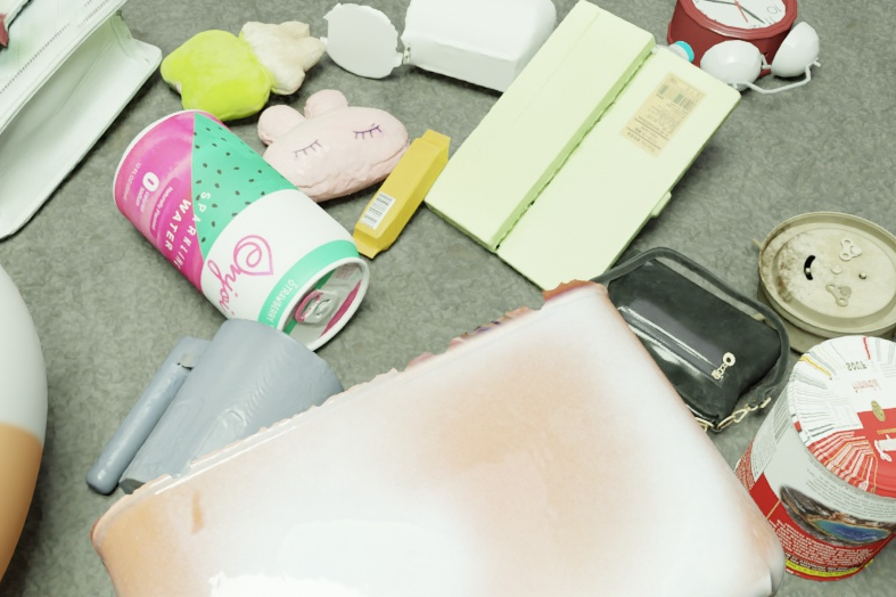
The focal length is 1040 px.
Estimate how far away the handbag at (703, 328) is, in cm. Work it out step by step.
Edge pixels: (647, 249), (765, 407)
True size ≈ 12.0 cm
Size in the image = √((765 − 647)² + (407 − 249)²) = 197 px
Depth = focal length × true size / size in the image = 1040 × 12.0 / 197 = 63.4 cm
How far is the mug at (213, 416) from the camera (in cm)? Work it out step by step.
Edge pixels: (86, 481), (327, 363)
True size ≈ 15.0 cm
Size in the image = √((327 − 86)² + (481 − 363)²) = 268 px
Depth = focal length × true size / size in the image = 1040 × 15.0 / 268 = 58.2 cm
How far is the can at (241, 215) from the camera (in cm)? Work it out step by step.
Edge pixels: (133, 139), (347, 323)
True size ≈ 17.8 cm
Size in the image = √((347 − 133)² + (323 − 139)²) = 282 px
Depth = focal length × true size / size in the image = 1040 × 17.8 / 282 = 65.6 cm
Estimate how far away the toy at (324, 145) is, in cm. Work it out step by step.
Edge pixels: (258, 135), (409, 136)
True size ≈ 10.7 cm
Size in the image = √((409 − 258)² + (136 − 135)²) = 151 px
Depth = focal length × true size / size in the image = 1040 × 10.7 / 151 = 73.7 cm
